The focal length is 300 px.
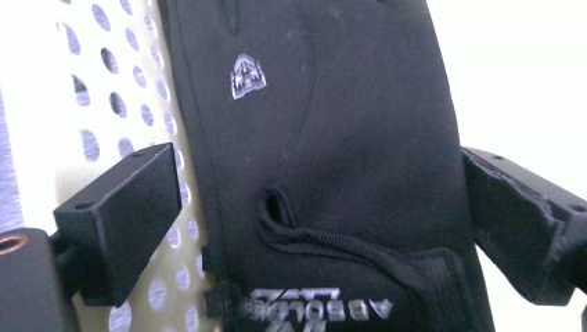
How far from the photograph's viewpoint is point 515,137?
0.619ft
